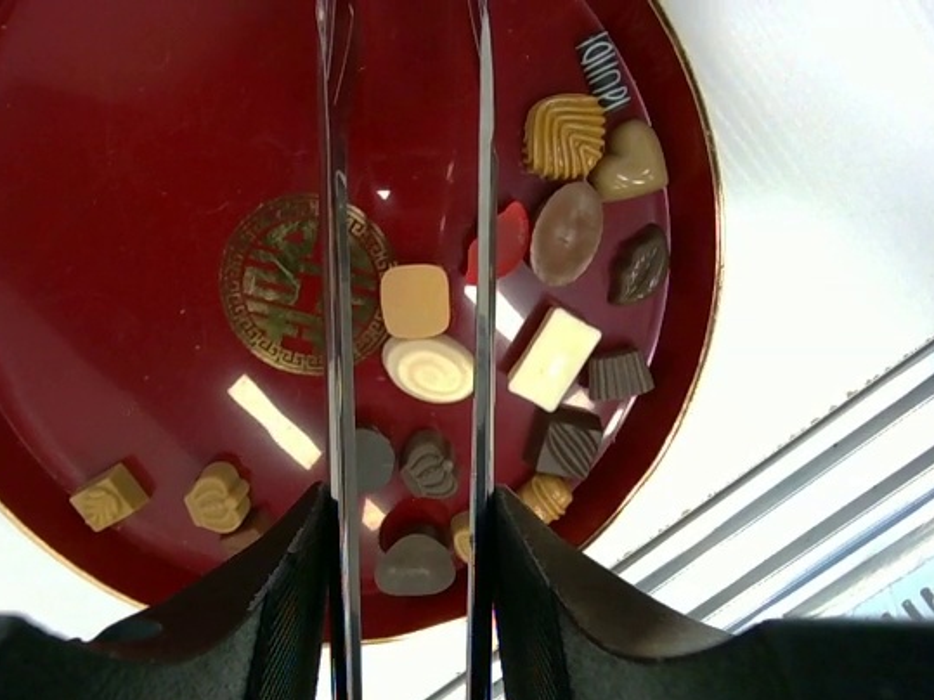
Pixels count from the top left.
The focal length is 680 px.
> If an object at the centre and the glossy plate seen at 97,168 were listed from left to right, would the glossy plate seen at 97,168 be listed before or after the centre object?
Before.
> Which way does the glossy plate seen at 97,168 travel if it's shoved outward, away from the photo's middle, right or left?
Left.
